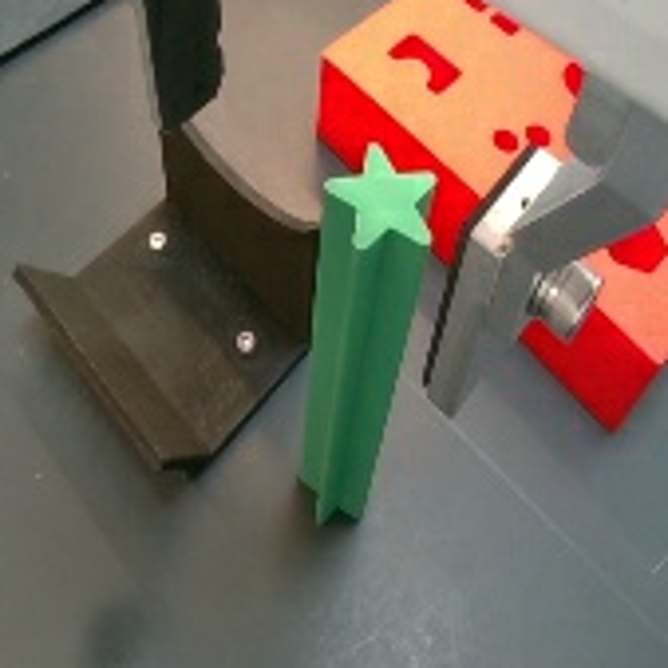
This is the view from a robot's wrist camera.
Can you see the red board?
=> yep
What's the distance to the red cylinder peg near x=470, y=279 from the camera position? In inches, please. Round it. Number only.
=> not in this picture
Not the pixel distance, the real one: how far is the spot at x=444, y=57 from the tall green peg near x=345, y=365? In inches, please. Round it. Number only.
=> 9
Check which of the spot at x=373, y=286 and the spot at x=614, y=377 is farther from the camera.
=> spot at x=614, y=377
